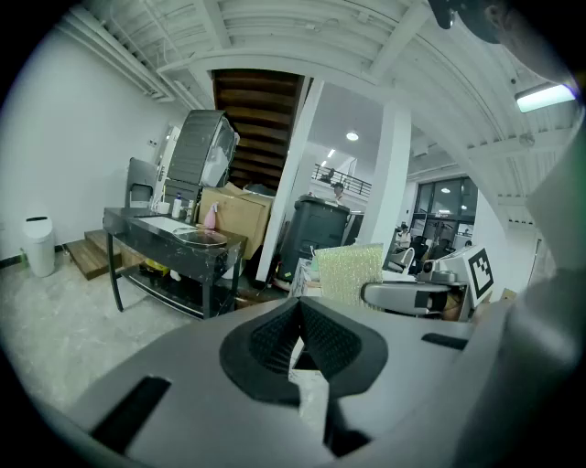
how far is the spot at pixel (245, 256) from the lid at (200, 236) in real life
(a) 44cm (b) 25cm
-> a
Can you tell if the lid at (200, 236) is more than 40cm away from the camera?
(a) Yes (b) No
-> a
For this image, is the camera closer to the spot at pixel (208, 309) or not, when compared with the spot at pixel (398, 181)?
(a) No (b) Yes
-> b
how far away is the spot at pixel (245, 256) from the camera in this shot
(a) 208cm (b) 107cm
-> b
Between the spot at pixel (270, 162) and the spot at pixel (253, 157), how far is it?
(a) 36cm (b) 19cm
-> a
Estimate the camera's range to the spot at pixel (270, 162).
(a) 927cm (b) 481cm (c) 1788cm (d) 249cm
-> d
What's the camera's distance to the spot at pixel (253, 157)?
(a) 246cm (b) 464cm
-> a
